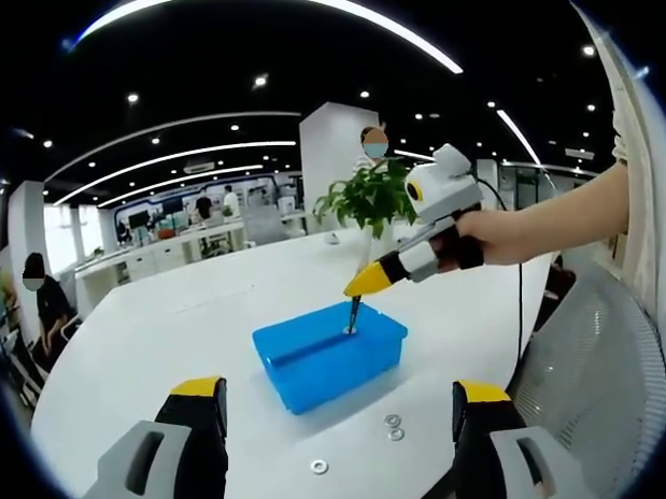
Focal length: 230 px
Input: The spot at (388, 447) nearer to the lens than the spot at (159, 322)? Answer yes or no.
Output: Yes
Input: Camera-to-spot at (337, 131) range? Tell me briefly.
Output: About 2.92 m.
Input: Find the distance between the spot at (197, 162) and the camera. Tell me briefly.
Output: Roughly 4.34 m from the viewpoint.
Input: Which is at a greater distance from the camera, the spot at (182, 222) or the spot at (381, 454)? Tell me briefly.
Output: The spot at (182, 222) lies farther out.
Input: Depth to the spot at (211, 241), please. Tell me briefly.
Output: Close to 3.99 m.
